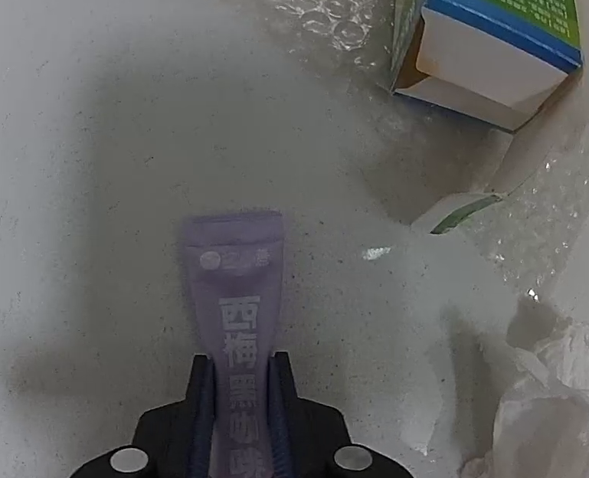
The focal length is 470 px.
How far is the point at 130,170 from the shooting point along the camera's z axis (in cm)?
13.5

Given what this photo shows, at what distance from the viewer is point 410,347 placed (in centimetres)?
13.6

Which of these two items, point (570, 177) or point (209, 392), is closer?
point (209, 392)

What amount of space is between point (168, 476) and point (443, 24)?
0.113 meters

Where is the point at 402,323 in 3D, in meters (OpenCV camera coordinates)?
(0.032, 0.025, 0.137)

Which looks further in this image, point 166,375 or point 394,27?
point 394,27

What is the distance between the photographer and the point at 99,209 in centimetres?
13.2

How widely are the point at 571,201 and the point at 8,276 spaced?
0.632 feet

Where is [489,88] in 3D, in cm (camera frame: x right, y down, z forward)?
(5.4, -4.1, 11.7)

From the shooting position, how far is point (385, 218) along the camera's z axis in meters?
0.142

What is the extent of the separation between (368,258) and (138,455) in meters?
0.087

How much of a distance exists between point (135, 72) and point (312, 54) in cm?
5.8

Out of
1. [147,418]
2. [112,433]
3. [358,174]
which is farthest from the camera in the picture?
[358,174]

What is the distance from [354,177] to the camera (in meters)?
0.143

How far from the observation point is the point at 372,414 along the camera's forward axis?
131 millimetres

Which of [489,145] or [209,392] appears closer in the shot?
[209,392]

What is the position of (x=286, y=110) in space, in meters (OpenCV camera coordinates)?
(-0.002, -0.040, 0.144)

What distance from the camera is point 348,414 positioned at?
0.130 metres

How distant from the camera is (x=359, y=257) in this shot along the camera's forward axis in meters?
0.139

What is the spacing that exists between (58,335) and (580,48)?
0.167 metres

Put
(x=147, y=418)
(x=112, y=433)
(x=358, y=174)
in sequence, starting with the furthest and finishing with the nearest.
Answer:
(x=358, y=174) > (x=112, y=433) > (x=147, y=418)

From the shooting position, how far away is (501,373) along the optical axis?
136 mm

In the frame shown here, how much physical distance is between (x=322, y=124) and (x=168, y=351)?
8.3 centimetres
